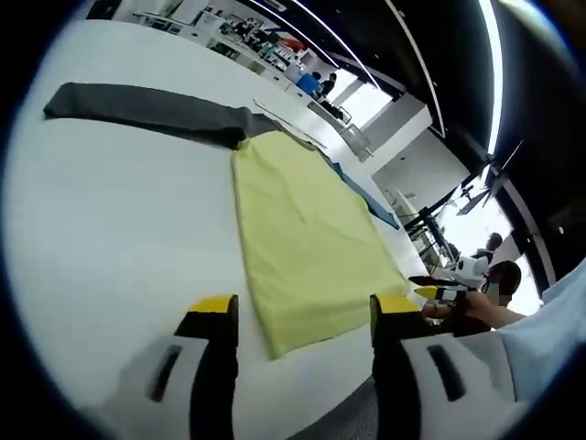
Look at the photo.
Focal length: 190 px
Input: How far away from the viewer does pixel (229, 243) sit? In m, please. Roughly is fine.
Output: 0.15 m
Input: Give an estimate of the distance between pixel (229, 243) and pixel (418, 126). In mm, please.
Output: 4906 mm
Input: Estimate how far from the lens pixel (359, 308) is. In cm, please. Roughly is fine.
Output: 21 cm
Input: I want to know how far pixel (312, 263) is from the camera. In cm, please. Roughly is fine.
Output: 20 cm
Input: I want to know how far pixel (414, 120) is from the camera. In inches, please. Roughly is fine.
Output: 134 in
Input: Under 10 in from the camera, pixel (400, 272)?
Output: nope
